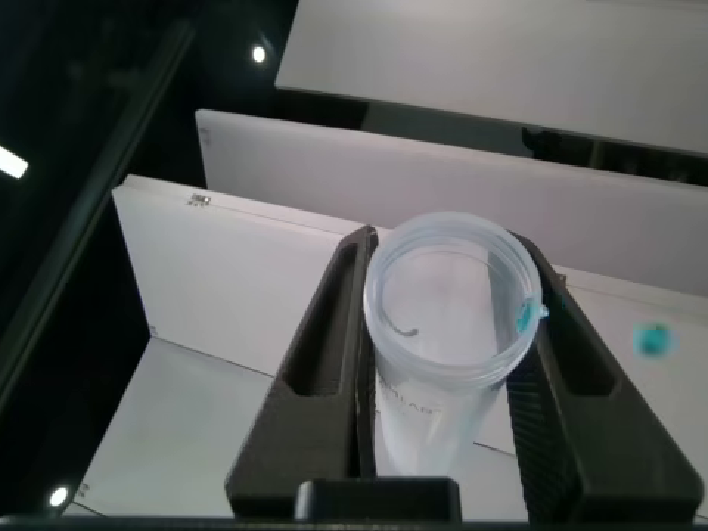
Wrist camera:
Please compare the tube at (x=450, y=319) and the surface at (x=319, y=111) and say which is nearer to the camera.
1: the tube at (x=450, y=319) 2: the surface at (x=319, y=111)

1

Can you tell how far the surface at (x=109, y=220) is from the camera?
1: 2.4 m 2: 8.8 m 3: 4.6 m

1

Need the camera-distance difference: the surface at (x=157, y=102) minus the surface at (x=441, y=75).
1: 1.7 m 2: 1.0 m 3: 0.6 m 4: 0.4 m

2

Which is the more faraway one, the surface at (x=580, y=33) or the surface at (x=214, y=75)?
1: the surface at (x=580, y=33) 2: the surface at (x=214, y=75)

2

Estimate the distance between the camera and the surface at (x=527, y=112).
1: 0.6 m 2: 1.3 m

2

